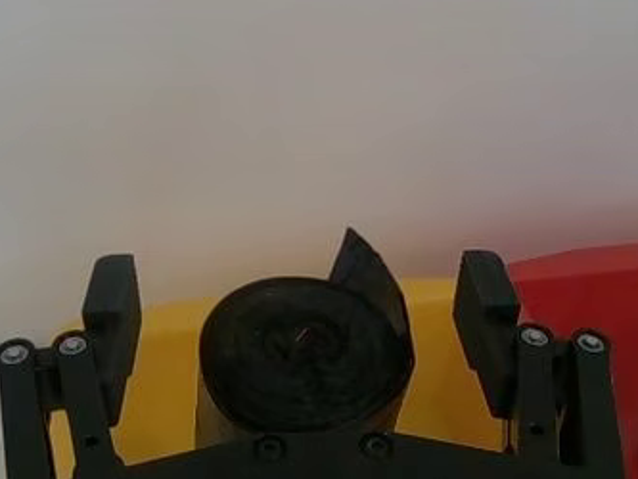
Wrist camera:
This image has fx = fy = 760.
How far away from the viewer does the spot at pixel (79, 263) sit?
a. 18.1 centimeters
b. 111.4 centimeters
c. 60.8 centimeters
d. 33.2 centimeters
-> d
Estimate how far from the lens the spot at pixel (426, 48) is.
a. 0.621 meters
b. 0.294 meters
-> b
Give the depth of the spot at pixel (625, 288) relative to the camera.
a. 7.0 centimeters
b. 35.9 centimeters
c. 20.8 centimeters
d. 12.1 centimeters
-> b
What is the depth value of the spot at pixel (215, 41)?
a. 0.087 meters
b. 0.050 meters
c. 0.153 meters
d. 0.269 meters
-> d
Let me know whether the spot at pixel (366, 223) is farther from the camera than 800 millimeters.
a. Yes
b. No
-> b
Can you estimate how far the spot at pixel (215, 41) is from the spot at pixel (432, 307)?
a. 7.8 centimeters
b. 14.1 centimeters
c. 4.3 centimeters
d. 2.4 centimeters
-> b
